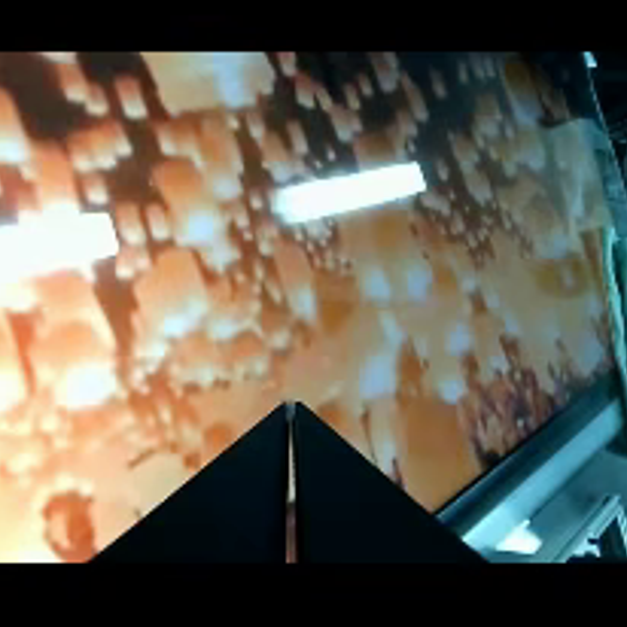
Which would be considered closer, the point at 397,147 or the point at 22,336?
the point at 22,336

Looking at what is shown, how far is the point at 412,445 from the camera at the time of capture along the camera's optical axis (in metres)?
0.689

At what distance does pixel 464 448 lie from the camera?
2.452 feet

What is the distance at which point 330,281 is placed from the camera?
645 mm

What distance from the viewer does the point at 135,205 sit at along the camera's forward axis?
20.31 inches

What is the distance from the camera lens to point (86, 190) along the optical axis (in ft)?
1.608

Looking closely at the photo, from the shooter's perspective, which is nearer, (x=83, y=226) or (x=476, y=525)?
(x=83, y=226)

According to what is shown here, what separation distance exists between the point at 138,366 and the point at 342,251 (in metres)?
0.242

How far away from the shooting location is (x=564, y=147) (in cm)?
103.0

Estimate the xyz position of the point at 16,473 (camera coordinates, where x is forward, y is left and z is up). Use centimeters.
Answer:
(42.6, 17.5, -9.5)

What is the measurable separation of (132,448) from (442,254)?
1.375 feet

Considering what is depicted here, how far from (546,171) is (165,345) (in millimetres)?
655

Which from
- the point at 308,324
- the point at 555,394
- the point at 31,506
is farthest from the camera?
the point at 555,394

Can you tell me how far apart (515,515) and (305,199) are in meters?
0.420

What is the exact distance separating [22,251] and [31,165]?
5.8 cm

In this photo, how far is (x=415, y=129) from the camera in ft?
2.557

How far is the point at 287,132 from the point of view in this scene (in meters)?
0.638

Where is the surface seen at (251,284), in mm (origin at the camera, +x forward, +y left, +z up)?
(579, 49, 23)

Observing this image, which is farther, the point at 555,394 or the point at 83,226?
the point at 555,394

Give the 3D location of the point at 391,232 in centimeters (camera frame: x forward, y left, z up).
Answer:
(71.8, -7.6, 7.9)

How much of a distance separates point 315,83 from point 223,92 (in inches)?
4.54

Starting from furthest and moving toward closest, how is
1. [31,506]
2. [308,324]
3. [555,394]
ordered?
[555,394], [308,324], [31,506]

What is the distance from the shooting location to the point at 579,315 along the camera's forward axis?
98.2cm
